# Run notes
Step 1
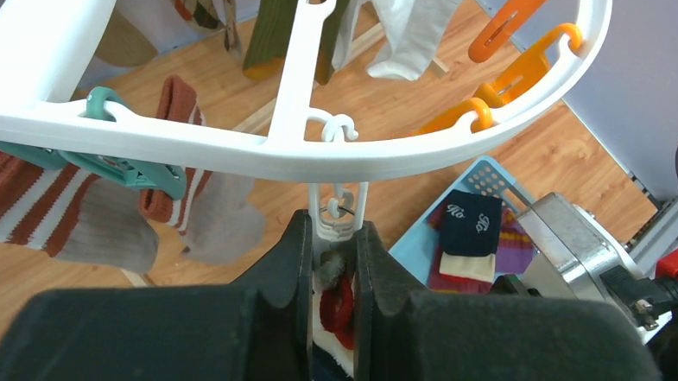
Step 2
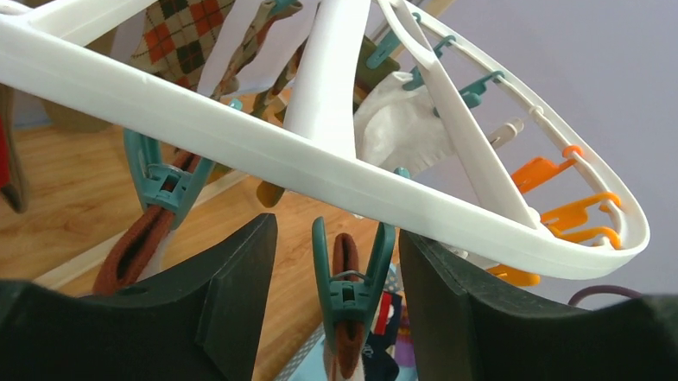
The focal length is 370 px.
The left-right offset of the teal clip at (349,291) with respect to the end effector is 0.2 inches to the right.
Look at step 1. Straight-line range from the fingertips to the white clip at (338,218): 0.8 inches.
